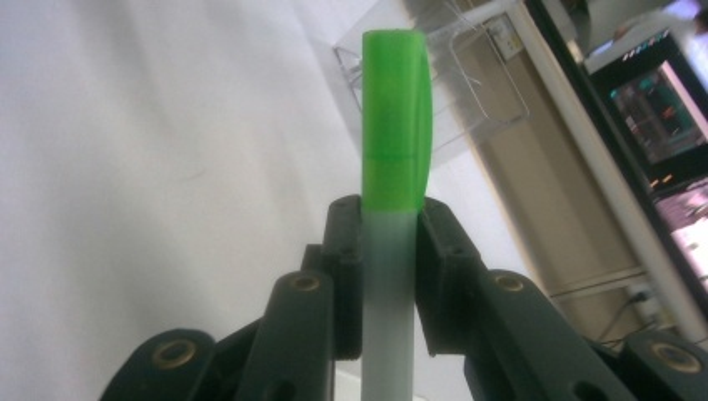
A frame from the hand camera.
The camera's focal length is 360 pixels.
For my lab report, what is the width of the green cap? 0.7 inches.
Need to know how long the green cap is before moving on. 1.5 inches.
